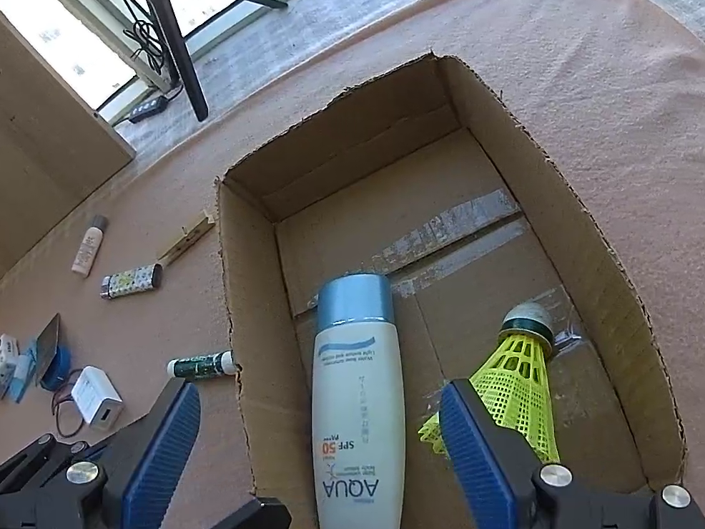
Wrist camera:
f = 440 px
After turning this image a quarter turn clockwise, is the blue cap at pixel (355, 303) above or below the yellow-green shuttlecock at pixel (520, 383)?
above
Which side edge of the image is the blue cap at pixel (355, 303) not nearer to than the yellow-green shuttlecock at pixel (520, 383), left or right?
right
